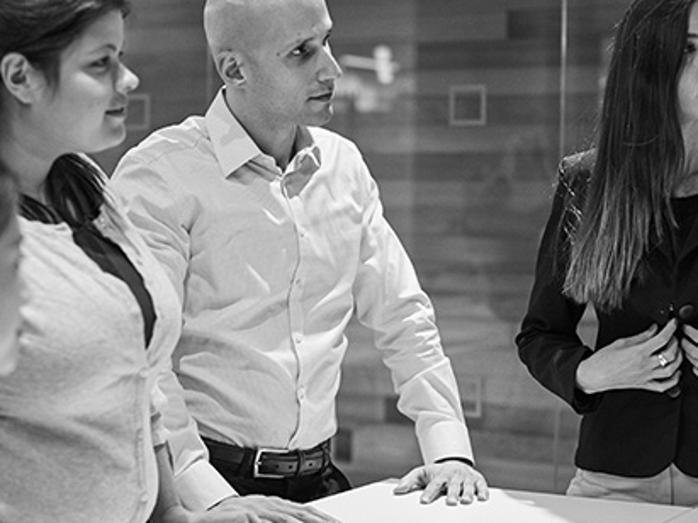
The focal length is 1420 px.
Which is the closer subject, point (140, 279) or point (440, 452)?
point (140, 279)

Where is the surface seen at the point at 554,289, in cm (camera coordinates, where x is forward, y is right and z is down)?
(309, 44, 6)

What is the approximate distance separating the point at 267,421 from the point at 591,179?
0.86 meters

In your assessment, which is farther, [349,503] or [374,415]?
[374,415]

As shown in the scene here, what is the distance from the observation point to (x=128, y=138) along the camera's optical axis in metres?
5.81

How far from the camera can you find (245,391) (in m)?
2.98

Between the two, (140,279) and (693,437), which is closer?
(140,279)

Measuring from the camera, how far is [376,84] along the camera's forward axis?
18.2 ft

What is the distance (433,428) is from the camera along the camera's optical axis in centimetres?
307

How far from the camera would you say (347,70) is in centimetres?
558

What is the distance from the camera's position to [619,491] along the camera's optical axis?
2.99 metres

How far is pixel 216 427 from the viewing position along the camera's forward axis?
2.99 m

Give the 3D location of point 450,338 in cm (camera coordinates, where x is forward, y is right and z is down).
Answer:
(537, 38, 29)

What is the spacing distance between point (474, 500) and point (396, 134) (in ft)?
9.24

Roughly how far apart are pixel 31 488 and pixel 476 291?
3.49 m

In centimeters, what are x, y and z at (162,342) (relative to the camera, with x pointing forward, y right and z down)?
(225, -30, 13)

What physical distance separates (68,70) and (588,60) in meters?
3.34

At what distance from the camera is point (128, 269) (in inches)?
87.0

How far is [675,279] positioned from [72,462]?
4.57 ft

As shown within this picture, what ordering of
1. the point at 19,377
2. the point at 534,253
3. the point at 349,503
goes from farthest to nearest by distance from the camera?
the point at 534,253, the point at 349,503, the point at 19,377

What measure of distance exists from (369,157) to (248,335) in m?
2.64

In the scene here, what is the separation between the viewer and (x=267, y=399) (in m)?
2.98

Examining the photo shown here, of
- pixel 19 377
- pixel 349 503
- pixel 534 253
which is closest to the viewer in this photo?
pixel 19 377
